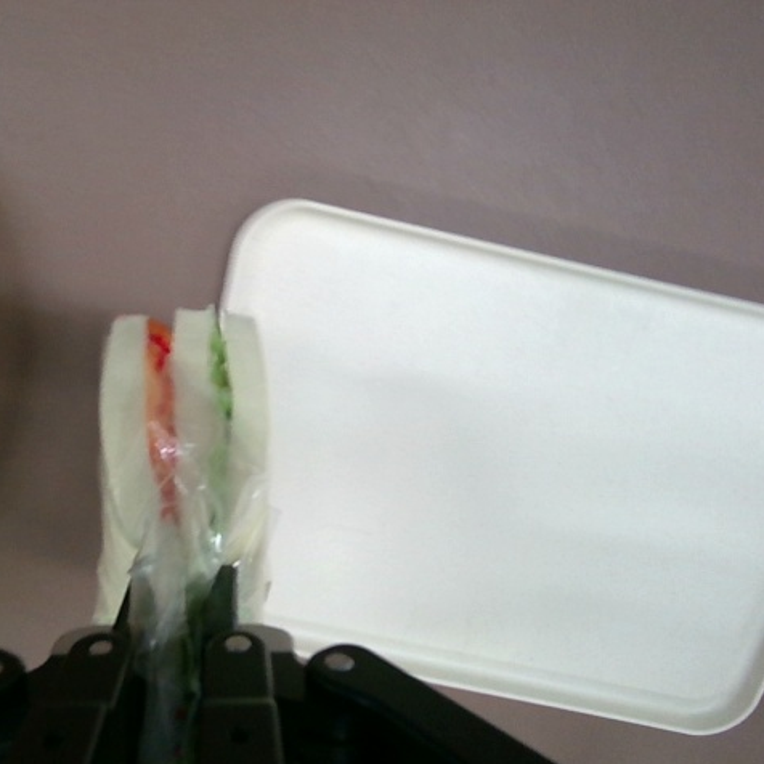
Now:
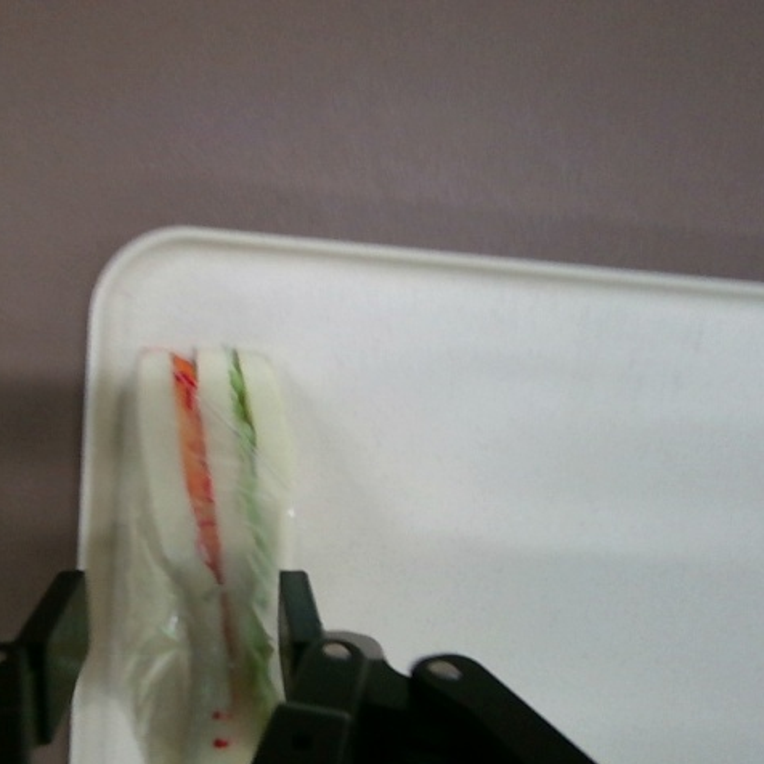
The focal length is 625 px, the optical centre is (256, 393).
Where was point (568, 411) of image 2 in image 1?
[547, 361]
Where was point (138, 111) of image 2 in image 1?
[283, 114]
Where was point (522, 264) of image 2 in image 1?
[531, 254]
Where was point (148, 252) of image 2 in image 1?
[275, 213]
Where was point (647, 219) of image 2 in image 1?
[625, 233]
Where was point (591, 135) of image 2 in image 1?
[595, 169]
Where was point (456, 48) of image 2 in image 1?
[510, 96]
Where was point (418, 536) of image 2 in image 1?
[429, 432]
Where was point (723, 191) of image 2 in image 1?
[682, 220]
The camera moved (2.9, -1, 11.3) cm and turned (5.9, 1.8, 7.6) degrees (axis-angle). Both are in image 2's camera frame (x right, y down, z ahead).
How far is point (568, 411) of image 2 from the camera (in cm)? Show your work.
In image 1: (547, 361)
Lens distortion: small
Corrected for the turn = (547, 361) rotated by (-5.9, -1.8, -7.6) degrees = (520, 389)
Parallax in x = 520 - 568 = -48 px
Pixels from centre = 520 - 256 = 264 px
Depth = (focal length * move right - pixels from centre * move ahead) / parallax = (625 * 2.9 - 264 * 11.3) / (-48) = (1812.5 - 2983.2) / (-48) = -1170.7 / (-48) = 24.4 cm
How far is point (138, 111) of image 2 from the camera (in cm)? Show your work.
In image 1: (283, 114)
Lens distortion: small
Corrected for the turn = (283, 114) rotated by (-5.9, -1.8, -7.6) degrees = (231, 188)
Parallax in x = 231 - 138 = 93 px
Pixels from centre = 231 - 256 = -25 px
Depth = (focal length * move right - pixels from centre * move ahead) / parallax = (625 * 2.9 - (-25) * 11.3) / 93 = (1812.5 - (-282.5)) / 93 = 2095 / 93 = 22.5 cm
